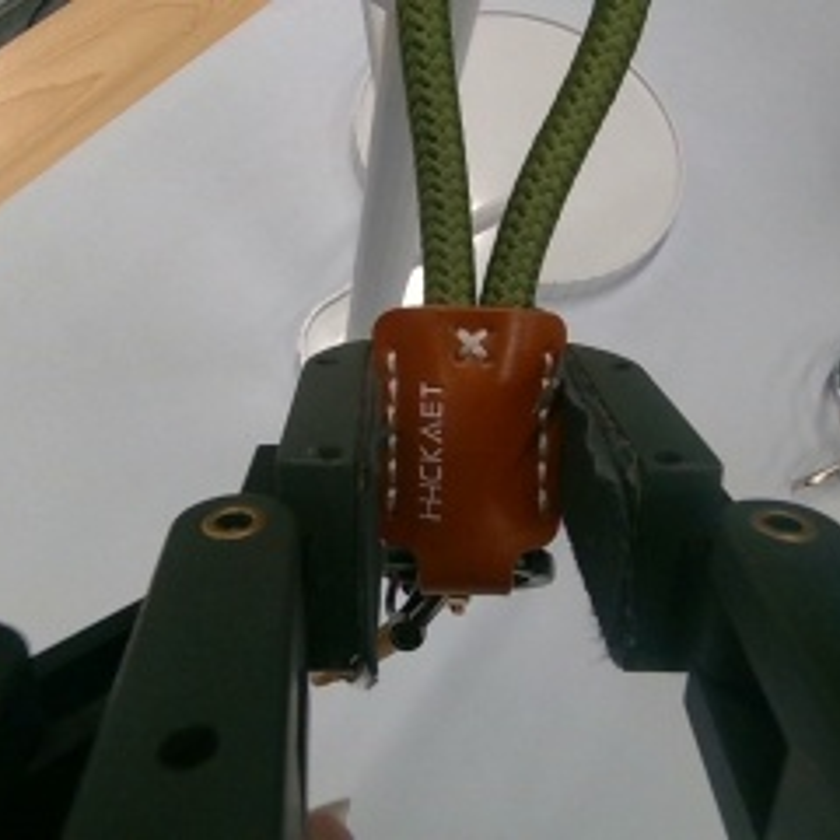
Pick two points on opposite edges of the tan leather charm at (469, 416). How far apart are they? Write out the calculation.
True size: about 3.7 cm
Endpoints: (469, 309), (469, 593)
Apparent size = 593 - 309 = 284 px
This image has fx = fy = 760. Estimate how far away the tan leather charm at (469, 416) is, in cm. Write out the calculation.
Distance = focal length * true size / apparent size = 760 * 3.7 / 284 = 9.9 cm
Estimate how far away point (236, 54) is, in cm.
38.3
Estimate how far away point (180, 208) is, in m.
0.348
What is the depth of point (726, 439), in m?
0.350
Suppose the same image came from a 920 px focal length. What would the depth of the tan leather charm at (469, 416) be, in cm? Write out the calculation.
Distance = focal length * true size / apparent size = 920 * 3.7 / 284 = 12.0 cm
